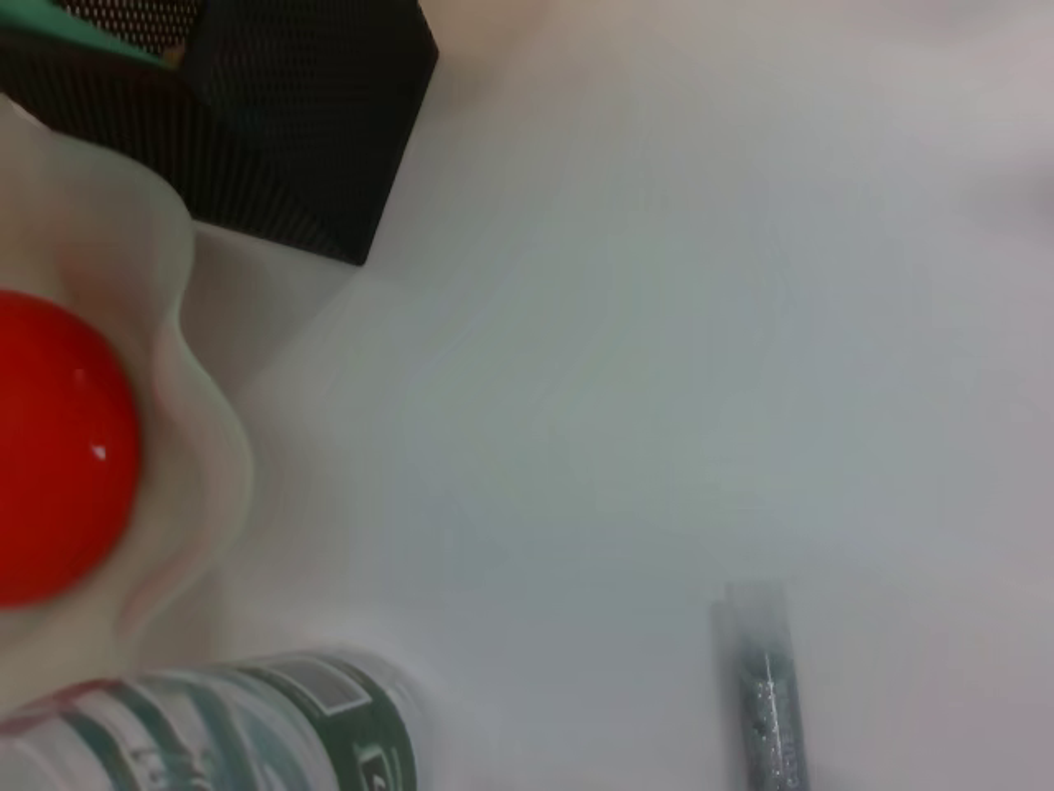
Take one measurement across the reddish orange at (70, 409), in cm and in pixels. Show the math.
Actual span: about 7.5 cm
Edges: (70, 313), (70, 585)
Apparent span = 585 - 313 = 272 px
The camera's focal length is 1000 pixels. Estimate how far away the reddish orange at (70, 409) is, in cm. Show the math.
Depth = focal length * actual span / apparent span = 1000 * 7.5 / 272 = 27.6 cm
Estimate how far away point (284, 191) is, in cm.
23.6
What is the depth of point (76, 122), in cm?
24.1
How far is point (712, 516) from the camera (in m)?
0.27
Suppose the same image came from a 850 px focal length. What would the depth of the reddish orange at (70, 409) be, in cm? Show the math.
Depth = focal length * actual span / apparent span = 850 * 7.5 / 272 = 23.4 cm
